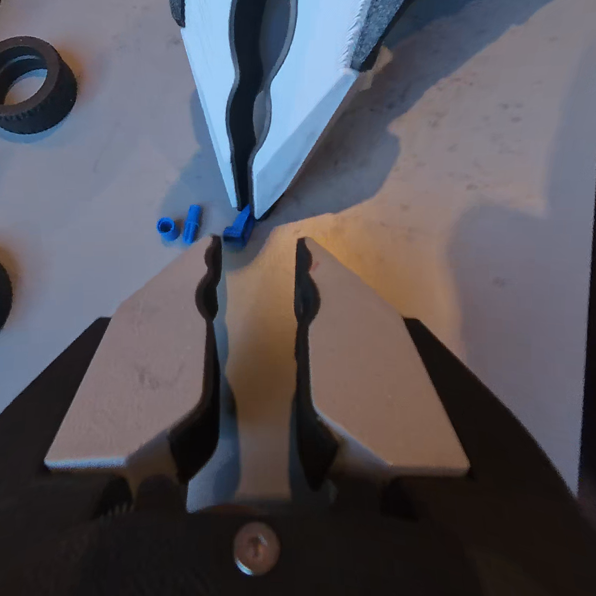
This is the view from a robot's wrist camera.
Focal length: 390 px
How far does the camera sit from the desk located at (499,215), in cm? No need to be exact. ~16 cm
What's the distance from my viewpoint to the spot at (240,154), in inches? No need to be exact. ~5 in
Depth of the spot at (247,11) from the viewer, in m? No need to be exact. ~0.12 m
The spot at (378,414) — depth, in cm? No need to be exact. ~7 cm
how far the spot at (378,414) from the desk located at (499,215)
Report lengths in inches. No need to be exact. ~5 in
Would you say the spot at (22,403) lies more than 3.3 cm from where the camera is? yep
